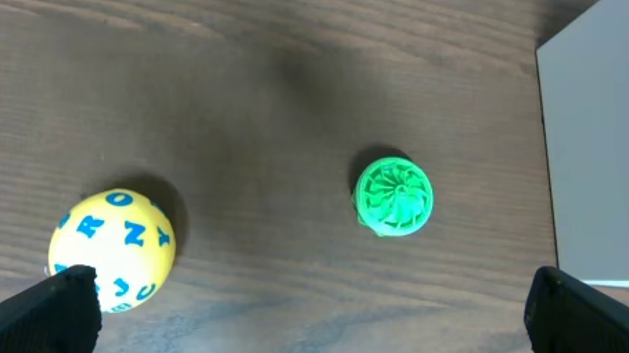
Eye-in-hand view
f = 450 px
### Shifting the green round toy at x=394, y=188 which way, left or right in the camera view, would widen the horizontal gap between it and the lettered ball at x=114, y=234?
right

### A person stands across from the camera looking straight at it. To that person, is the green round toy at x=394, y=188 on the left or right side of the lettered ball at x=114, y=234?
left

